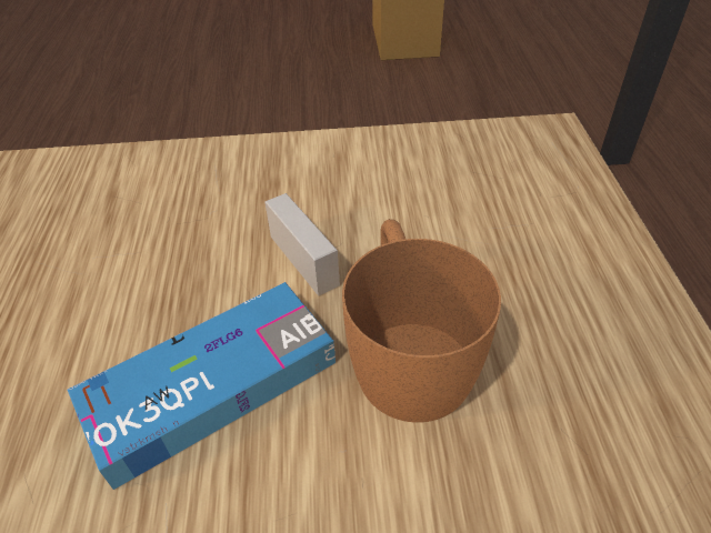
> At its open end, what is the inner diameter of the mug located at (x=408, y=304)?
approx. 7 centimeters
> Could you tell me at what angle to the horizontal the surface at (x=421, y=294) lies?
approx. 84 deg
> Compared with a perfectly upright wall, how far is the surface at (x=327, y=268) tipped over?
approx. 0 deg
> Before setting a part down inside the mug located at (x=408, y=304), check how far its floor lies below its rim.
approx. 6 centimeters
